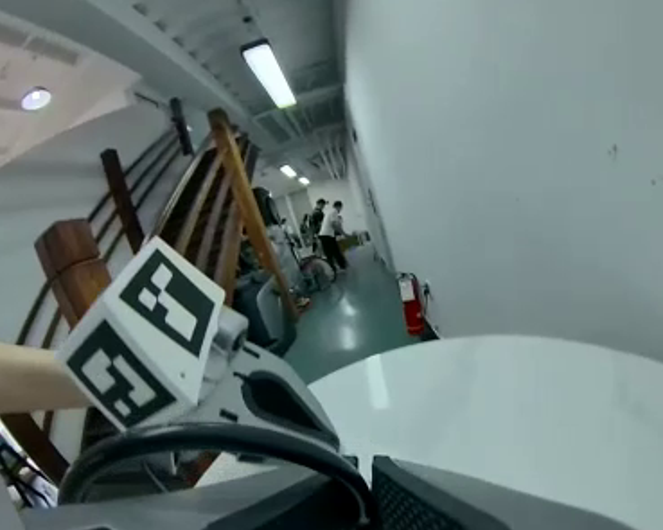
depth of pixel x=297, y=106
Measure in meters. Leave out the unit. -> 3.006
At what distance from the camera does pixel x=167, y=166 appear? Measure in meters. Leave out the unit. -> 3.644
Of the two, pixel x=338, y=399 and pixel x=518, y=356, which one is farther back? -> pixel x=338, y=399
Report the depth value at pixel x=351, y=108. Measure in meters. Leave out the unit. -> 2.558
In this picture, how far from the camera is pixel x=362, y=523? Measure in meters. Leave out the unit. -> 0.075
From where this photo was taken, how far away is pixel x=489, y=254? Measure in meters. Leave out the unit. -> 0.638
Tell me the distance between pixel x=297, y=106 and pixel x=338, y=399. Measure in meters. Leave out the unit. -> 3.356
